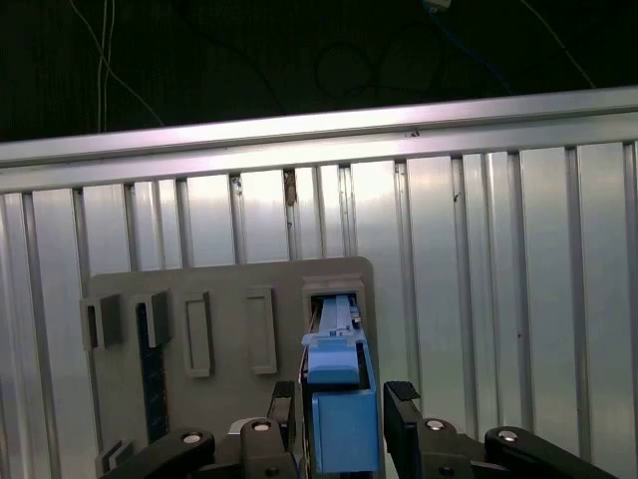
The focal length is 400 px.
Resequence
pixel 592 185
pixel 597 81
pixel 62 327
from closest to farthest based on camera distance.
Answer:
1. pixel 592 185
2. pixel 62 327
3. pixel 597 81

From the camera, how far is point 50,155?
0.291 metres

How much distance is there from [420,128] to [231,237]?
0.156 m

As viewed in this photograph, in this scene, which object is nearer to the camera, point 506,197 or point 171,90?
point 506,197

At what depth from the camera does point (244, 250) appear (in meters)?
0.291

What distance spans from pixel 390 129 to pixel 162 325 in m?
0.211

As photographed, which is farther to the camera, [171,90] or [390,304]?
[171,90]

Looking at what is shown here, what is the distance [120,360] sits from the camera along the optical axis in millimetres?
290

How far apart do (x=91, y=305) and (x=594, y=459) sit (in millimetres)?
373

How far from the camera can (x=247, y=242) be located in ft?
0.952

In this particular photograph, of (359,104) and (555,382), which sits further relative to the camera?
(359,104)

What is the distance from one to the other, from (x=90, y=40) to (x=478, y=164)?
1087mm

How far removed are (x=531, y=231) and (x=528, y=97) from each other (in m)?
0.094

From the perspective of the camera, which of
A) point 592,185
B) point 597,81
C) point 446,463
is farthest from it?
point 597,81

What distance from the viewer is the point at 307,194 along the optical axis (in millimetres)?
287

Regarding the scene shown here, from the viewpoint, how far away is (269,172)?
287 millimetres

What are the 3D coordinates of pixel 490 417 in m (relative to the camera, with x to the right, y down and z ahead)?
(0.128, 0.127, 0.287)

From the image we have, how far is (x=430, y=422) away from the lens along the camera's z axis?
0.116m

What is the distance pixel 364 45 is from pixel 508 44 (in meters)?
0.343

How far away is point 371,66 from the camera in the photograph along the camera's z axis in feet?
3.092

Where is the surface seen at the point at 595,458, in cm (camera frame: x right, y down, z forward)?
(20.3, 15.6, 28.4)

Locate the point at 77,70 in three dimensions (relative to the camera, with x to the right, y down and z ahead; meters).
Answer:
(-0.606, -0.439, 0.991)

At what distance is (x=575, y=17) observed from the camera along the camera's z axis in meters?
0.923
